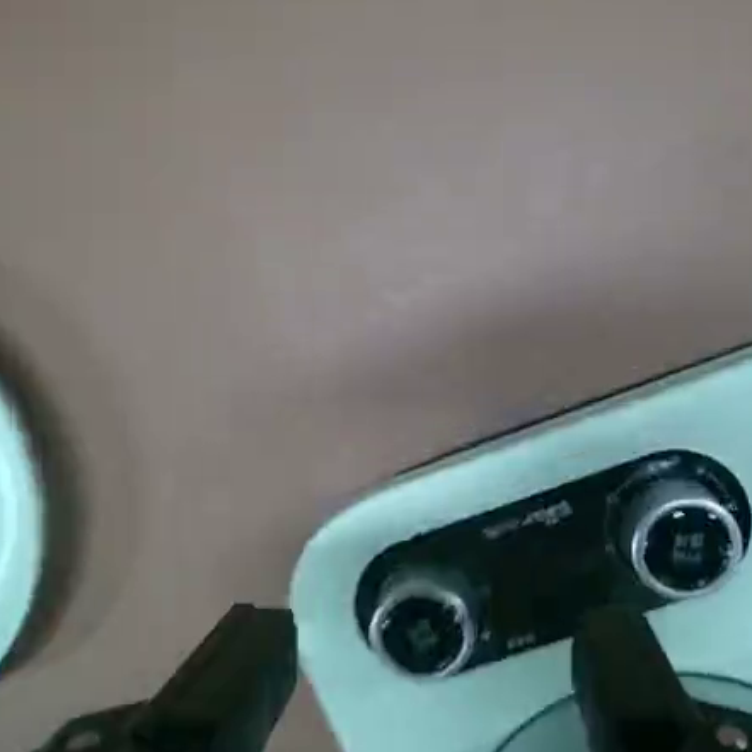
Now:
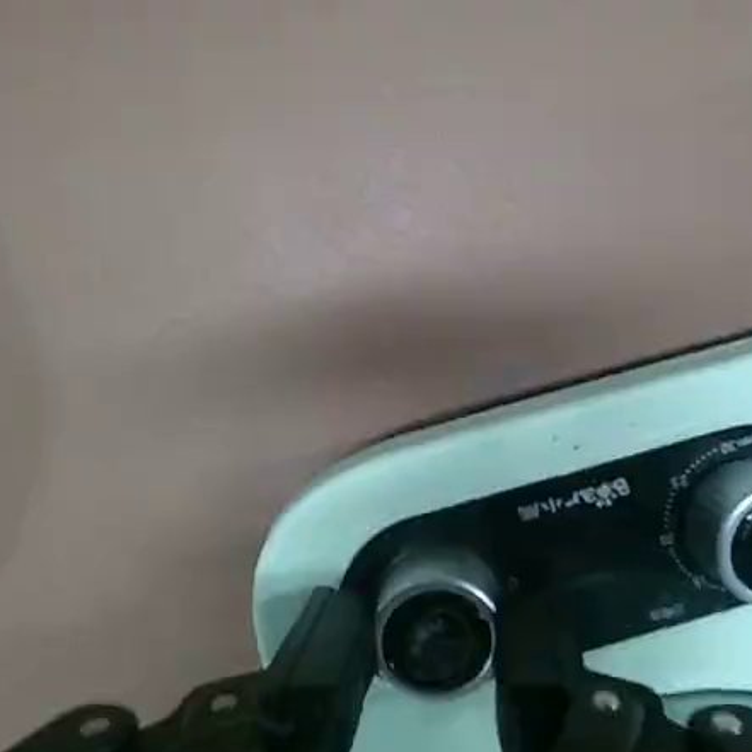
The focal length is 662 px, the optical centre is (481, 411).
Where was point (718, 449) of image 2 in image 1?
[643, 471]
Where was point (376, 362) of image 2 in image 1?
[384, 416]
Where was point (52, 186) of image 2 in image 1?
[133, 306]
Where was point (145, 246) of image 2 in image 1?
[202, 343]
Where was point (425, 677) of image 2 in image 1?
[418, 667]
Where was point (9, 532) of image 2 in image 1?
[123, 568]
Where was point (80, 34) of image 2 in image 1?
[145, 193]
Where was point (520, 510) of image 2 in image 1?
[485, 532]
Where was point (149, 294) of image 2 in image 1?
[208, 379]
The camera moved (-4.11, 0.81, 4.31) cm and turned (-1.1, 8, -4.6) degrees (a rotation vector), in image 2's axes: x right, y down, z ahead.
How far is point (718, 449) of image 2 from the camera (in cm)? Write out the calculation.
Same point in image 1: (643, 471)
Lens distortion: small
With the camera's turn undone = (643, 471) rotated by (1.1, -8, 4.6) degrees = (543, 466)
Parallax in x = 543 - 718 = -175 px
Pixels from centre = 543 - 481 = 62 px
Depth = (focal length * move right - pixels from centre * move ahead) / parallax = (662 * (-4.11) - 62 * 4.31) / (-175) = (-2720.82 - 267.22) / (-175) = -2988.04 / (-175) = 17.1 cm
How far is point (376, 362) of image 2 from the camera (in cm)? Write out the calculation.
Same point in image 1: (384, 416)
Lens distortion: small
With the camera's turn undone = (384, 416) rotated by (1.1, -8, 4.6) degrees = (287, 391)
Parallax in x = 287 - 376 = -89 px
Pixels from centre = 287 - 481 = -194 px
Depth = (focal length * move right - pixels from centre * move ahead) / parallax = (662 * (-4.11) - (-194) * 4.31) / (-89) = (-2720.82 - (-836.14)) / (-89) = -1884.68 / (-89) = 21.2 cm
